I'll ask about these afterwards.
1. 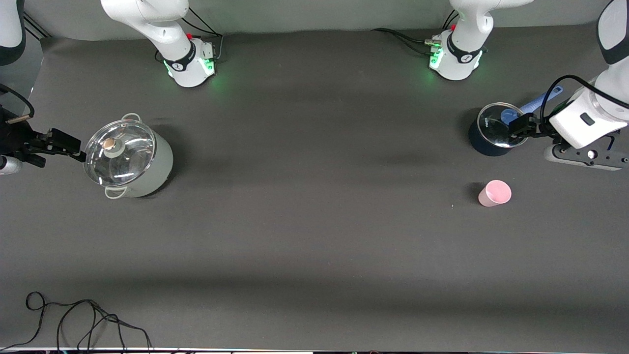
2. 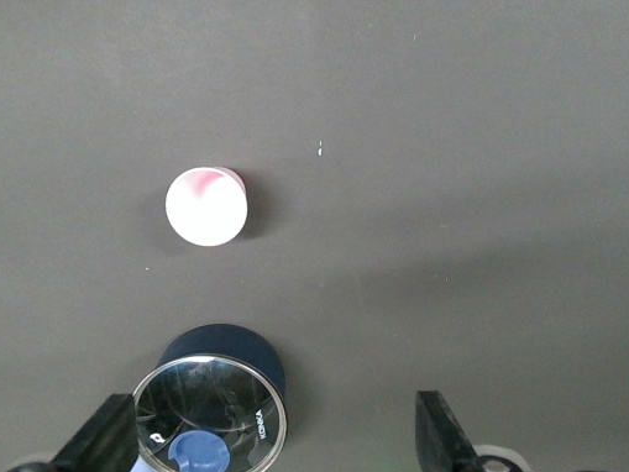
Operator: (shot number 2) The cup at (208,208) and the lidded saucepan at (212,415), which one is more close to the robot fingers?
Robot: cup
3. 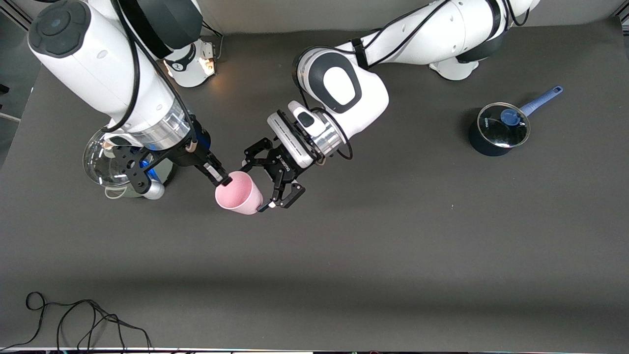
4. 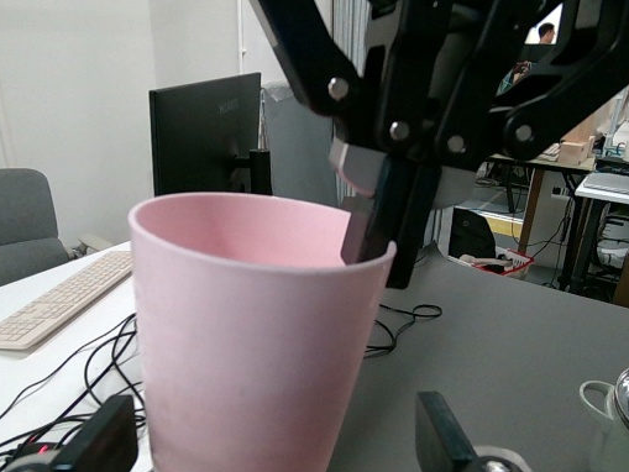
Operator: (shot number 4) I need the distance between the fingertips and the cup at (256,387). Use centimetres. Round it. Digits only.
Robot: 2
